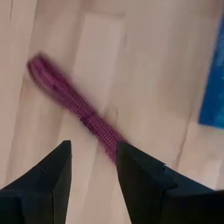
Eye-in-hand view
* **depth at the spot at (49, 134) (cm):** 20.5
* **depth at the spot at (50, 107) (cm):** 20.4
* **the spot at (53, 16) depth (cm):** 20.0
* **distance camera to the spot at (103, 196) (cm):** 21.9
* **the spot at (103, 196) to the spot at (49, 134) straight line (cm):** 8.9
